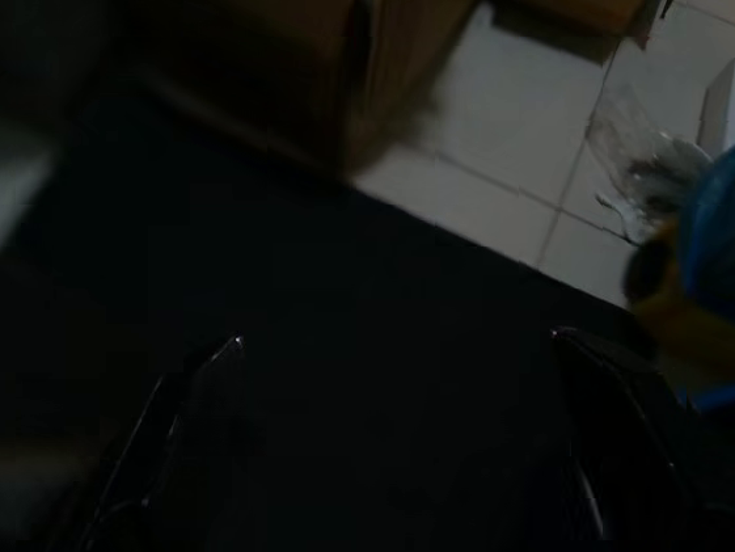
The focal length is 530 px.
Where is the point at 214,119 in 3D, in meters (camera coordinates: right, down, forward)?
(-0.250, -0.254, 0.851)

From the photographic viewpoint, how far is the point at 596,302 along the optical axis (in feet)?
2.581

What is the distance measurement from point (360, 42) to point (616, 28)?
0.582 m

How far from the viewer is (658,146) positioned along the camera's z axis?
0.875 meters

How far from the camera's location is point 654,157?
34.09 inches

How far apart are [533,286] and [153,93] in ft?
2.236

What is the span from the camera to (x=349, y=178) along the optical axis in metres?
0.830

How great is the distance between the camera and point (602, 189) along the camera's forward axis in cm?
84.6

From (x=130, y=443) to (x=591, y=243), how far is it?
2.719ft

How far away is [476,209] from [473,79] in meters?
0.242

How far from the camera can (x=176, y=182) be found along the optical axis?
32.37 inches

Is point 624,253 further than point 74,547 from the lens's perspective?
Yes

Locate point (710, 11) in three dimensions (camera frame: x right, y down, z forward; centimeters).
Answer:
(63.2, -48.8, 98.2)

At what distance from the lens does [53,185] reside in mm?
816

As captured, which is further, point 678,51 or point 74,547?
point 678,51

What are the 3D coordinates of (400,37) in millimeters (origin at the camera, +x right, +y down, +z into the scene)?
(38, -281, 618)

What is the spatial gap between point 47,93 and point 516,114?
2.492 feet

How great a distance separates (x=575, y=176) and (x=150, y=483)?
2.875 feet

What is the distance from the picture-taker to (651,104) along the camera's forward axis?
90.5 centimetres

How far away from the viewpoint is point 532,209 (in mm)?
825
